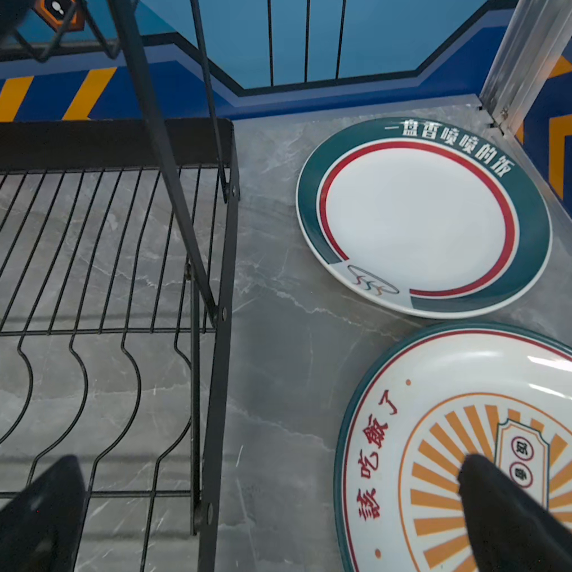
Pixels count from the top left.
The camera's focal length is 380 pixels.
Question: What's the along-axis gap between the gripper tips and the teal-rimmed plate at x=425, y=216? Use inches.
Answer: Approximately 9.9 inches

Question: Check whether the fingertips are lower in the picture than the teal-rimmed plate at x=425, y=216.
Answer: Yes

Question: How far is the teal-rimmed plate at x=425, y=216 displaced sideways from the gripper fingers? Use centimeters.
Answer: Right: 13.1 centimeters

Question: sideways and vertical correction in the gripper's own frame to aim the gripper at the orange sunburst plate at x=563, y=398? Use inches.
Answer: Right: 7.2 inches, then down: 3.6 inches

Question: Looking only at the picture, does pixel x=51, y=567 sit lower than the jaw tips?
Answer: Yes

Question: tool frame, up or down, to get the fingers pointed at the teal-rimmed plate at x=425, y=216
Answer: Down

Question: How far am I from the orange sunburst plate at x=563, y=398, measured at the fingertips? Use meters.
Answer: Approximately 0.237 meters

